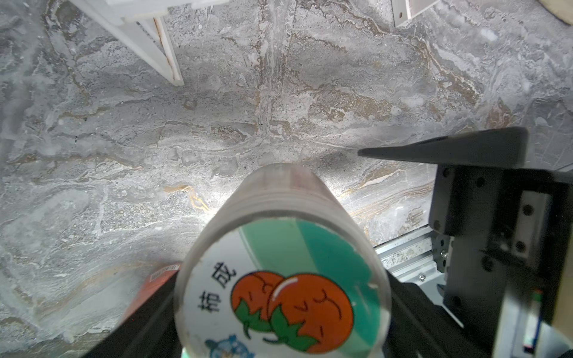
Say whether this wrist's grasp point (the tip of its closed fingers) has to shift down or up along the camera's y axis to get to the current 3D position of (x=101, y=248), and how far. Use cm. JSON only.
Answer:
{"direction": "down", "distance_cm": 3.4}

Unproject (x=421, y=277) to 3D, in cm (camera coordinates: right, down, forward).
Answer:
(22.6, 16.6, 32.5)

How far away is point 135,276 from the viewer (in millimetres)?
236

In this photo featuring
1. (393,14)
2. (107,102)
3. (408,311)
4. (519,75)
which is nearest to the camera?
(408,311)

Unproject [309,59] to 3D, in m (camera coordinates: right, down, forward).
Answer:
(0.033, -0.124, 0.244)

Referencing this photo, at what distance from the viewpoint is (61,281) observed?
220mm

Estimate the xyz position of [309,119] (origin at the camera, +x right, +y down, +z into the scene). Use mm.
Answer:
(34, -58, 255)

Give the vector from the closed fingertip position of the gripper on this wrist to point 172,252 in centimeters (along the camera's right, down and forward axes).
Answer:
(-13.3, 4.5, 14.6)

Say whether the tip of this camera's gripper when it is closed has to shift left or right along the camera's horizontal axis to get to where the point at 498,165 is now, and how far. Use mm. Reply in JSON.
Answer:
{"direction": "right", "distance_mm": 108}

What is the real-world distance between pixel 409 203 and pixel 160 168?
34.5cm

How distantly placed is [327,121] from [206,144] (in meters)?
0.152

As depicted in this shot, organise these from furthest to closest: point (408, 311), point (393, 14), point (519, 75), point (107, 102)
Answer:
point (519, 75), point (393, 14), point (107, 102), point (408, 311)

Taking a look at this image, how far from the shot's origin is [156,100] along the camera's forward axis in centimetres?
21.6

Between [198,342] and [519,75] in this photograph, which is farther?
[519,75]

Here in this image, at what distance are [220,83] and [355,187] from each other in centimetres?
21.4

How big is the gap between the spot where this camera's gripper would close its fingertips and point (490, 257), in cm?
12.6

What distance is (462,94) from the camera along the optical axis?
29.8 cm

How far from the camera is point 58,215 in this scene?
211 mm

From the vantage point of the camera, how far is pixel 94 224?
0.219 metres

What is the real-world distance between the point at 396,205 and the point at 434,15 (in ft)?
0.822

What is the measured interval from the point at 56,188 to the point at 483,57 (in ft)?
1.870

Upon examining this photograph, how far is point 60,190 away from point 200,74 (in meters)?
0.185

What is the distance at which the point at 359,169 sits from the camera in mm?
279

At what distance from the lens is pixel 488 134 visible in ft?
0.343

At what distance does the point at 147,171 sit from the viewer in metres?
0.223

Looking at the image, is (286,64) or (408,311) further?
(286,64)

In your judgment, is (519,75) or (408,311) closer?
(408,311)
